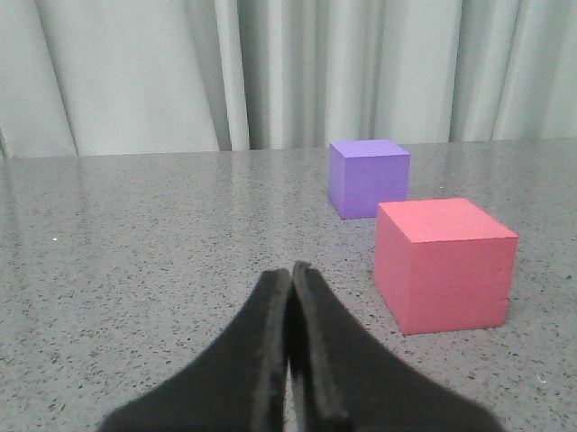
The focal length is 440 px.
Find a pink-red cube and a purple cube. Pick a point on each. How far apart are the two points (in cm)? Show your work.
Pink-red cube: pixel (445, 256), depth ≈ 23.7 cm
Purple cube: pixel (367, 170), depth ≈ 39.4 cm
Difference in the image plane ≈ 5.7 cm
Depth difference = 39.4 - 23.7 = 15.7 cm
Straight-line distance = √(difference in the image plane² + depth difference²) = √(5.7² + 15.7²) = 16.7 cm
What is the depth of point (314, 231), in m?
0.38
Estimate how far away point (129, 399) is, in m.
0.21
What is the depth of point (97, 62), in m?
0.59
